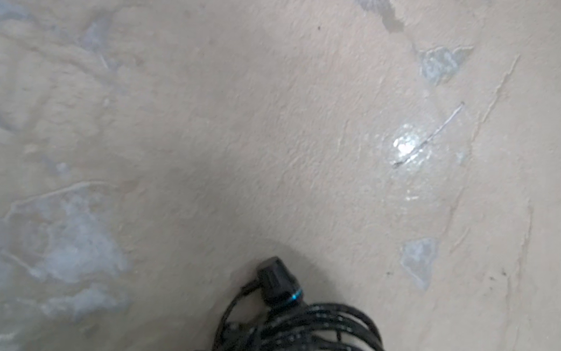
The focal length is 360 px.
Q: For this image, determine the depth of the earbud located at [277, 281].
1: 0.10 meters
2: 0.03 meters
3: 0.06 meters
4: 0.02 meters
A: 1
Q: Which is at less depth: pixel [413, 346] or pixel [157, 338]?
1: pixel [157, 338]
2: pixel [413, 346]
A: 1
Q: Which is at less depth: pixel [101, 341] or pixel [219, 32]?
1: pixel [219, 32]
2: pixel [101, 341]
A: 2
